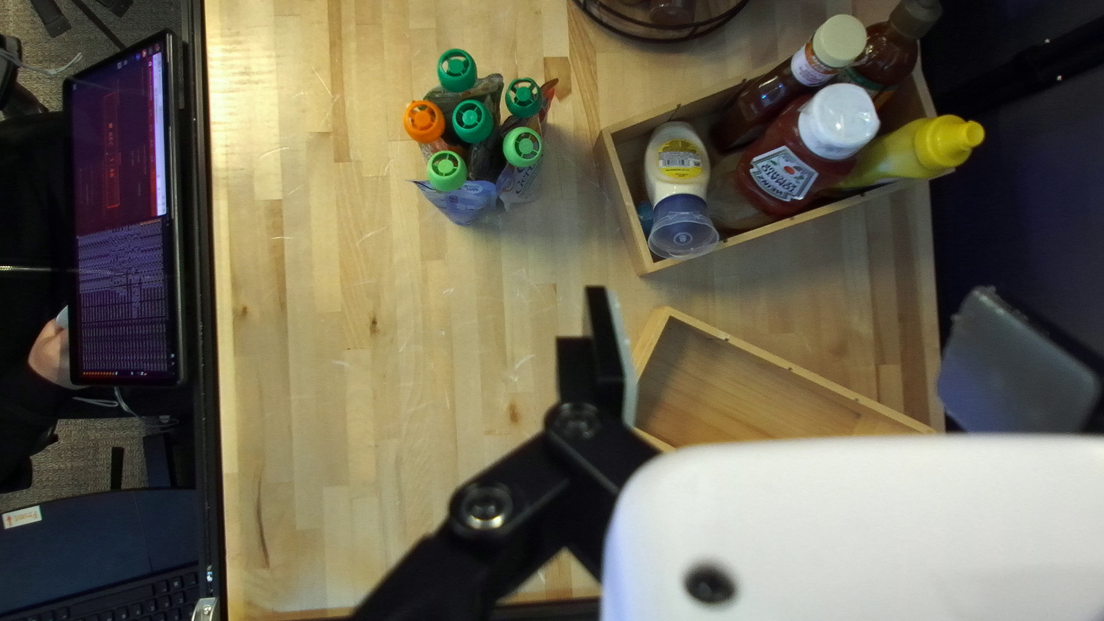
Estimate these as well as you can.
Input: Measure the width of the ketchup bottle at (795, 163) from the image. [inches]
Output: About 3 inches.
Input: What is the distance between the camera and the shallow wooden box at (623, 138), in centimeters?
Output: Somewhere near 61 centimeters.
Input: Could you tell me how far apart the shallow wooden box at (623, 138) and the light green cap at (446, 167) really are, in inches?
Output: Just about 8 inches.
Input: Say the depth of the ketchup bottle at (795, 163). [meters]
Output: Close to 0.50 meters.
